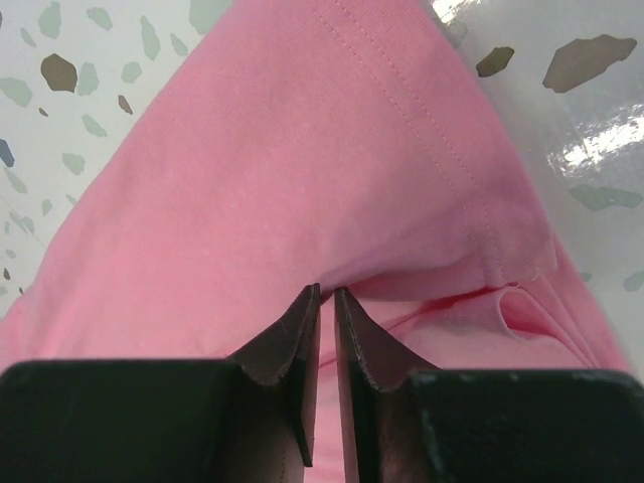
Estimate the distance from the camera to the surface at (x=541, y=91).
0.111 meters
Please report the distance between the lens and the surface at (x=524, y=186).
0.120 meters
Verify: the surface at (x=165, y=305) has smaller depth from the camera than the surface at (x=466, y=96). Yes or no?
No
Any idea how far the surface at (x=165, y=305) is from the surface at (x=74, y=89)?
0.109 meters
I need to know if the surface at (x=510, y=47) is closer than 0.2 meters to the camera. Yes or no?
Yes
